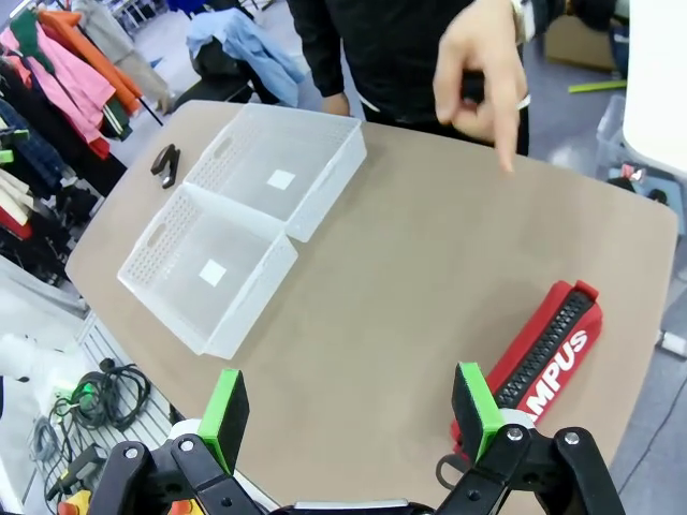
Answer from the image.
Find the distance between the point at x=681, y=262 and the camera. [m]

Looks like 0.805 metres.

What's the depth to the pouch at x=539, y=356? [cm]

The depth is 32.2 centimetres.

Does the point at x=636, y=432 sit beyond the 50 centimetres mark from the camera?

yes

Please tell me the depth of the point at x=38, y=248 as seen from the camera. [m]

Close to 2.084 metres.

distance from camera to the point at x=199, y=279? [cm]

About 65.2 centimetres.

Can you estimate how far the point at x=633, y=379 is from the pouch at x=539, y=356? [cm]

Approximately 16.9 centimetres.

